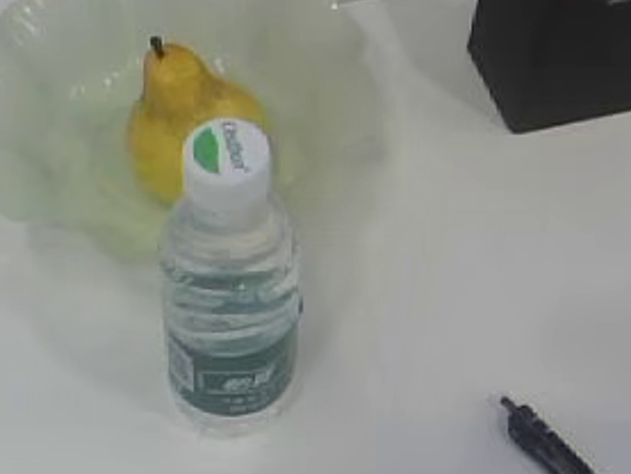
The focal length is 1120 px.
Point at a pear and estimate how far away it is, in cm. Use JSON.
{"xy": [169, 110], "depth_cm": 55.2}
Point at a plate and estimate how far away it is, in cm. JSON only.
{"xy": [46, 80], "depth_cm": 62.9}
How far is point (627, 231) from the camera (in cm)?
57.8
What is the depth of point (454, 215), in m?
0.592
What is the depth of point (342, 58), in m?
0.599
